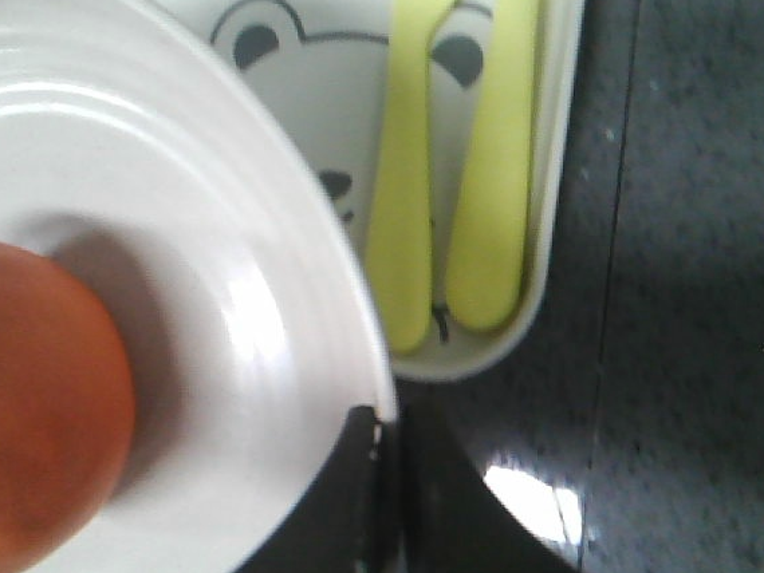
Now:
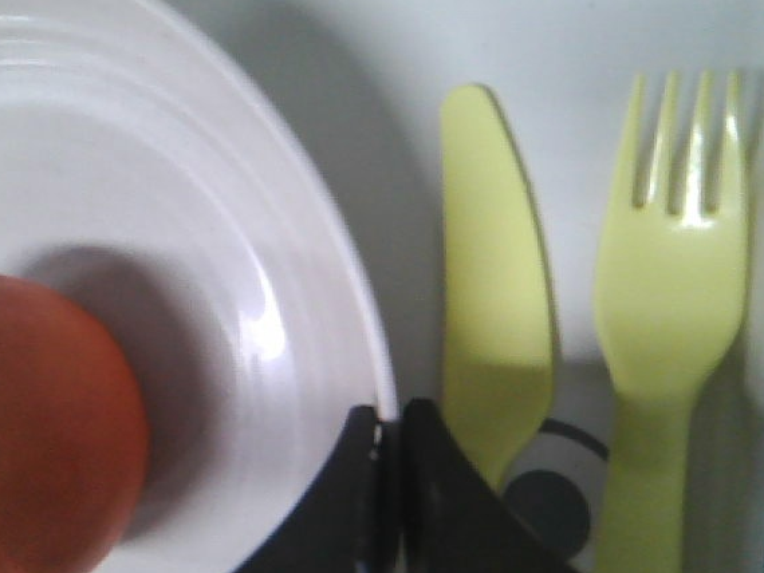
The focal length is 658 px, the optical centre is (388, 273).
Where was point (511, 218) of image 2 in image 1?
out of view
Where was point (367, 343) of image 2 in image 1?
moved
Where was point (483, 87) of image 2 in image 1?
out of view
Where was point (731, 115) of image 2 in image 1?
out of view
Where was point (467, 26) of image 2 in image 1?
out of view
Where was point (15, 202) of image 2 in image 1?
out of view
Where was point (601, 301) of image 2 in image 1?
out of view
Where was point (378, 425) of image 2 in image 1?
on the gripper
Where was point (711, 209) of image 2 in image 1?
out of view
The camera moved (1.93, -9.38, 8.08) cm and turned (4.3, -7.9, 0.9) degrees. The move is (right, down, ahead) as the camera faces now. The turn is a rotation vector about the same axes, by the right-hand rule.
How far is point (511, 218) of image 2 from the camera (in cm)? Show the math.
Same point in image 1: out of view, so can't triangulate
Estimated depth ≈ 13.6 cm
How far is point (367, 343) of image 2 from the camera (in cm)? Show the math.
Same point in image 1: it moved, so can't triangulate
Estimated depth ≈ 12.2 cm
